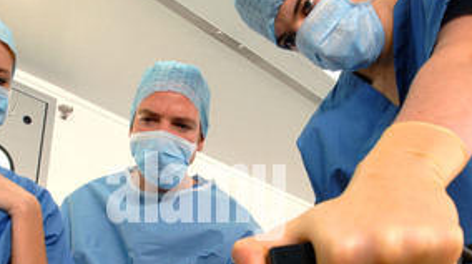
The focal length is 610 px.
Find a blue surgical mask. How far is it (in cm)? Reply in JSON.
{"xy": [341, 32], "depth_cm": 98.6}
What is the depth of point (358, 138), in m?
1.00
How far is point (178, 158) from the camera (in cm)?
134.7
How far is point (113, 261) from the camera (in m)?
1.22
